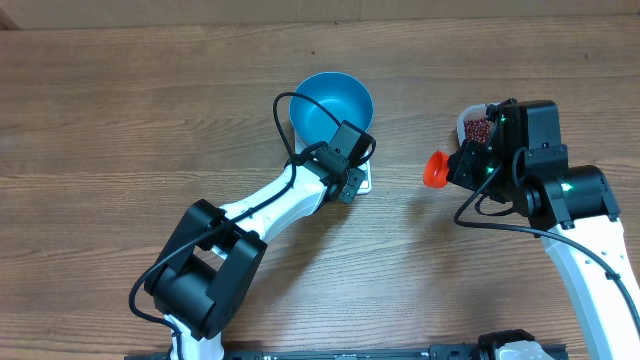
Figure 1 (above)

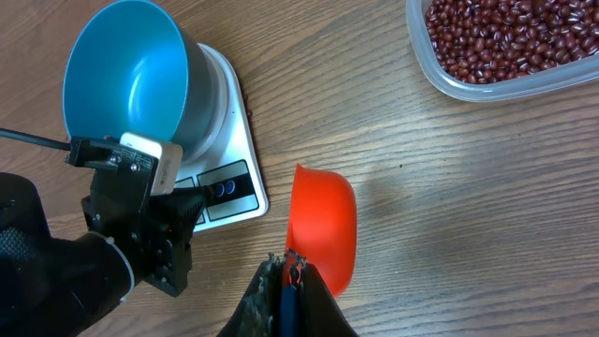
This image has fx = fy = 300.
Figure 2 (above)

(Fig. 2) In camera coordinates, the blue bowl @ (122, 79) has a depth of 34.6 centimeters.
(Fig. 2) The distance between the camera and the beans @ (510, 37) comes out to 21.7 centimeters.
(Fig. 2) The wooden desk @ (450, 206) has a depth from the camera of 26.8 centimeters.
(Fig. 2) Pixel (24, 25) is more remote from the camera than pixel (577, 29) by 31.6 centimeters.
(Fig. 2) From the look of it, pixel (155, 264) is 24.5 centimeters from the camera.
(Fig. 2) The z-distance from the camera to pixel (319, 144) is 31.6 centimeters.
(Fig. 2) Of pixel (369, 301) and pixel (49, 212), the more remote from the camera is pixel (49, 212).
